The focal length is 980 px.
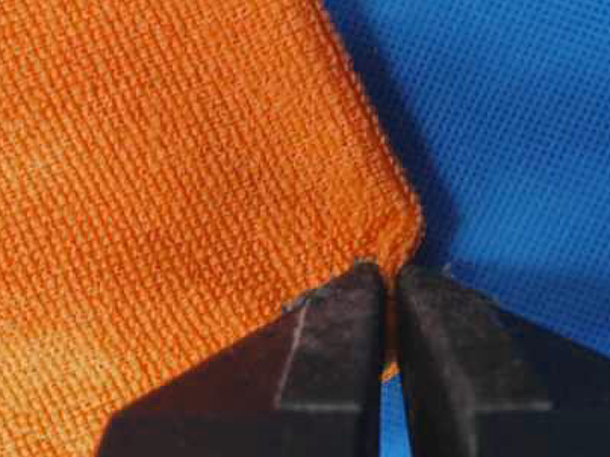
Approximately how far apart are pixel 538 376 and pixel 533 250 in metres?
0.072

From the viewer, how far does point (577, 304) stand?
0.548 ft

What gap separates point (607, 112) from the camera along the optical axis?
16.4 cm

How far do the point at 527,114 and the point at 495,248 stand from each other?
2.3 cm

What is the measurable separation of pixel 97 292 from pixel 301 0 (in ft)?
0.203

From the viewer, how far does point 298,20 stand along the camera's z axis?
0.567ft

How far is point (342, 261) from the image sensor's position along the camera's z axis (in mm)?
171

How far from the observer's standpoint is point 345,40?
17.1cm

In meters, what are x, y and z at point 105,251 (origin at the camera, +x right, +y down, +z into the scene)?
(-0.035, 0.004, 0.172)

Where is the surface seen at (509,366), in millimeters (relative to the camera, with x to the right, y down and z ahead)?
(21, 14, 100)

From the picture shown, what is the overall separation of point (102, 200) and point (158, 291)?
19mm

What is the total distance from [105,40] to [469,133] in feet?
0.214

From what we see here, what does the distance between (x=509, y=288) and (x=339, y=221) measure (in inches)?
1.24

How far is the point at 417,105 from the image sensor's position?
6.55 inches

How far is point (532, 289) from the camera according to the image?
6.59 inches

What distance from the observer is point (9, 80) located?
174mm

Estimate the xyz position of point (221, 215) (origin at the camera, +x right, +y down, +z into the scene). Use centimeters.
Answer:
(-1.4, -0.2, 17.2)

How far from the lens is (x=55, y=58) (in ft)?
0.570
